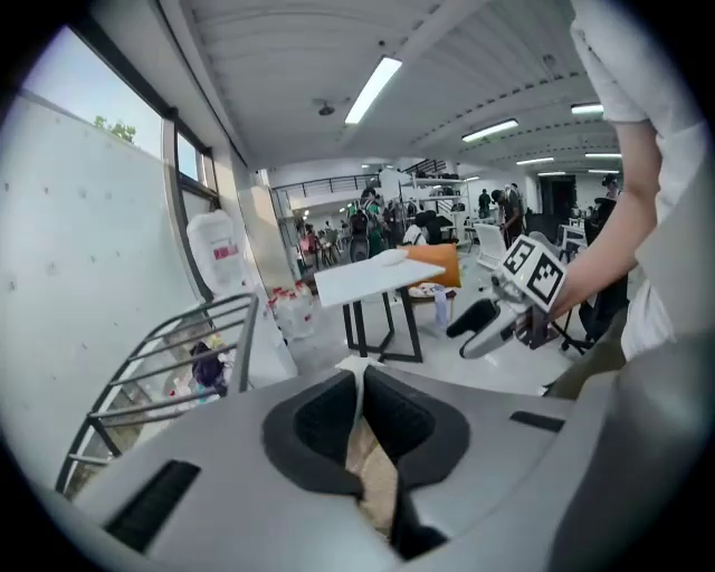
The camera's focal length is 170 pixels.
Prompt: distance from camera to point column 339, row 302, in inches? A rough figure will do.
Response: 30

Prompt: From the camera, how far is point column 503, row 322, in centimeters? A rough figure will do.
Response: 18

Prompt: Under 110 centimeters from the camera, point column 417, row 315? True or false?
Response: False.

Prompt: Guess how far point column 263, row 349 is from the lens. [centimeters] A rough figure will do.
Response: 92

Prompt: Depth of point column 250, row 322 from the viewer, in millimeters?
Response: 338

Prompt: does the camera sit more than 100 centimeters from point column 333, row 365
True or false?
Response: True.

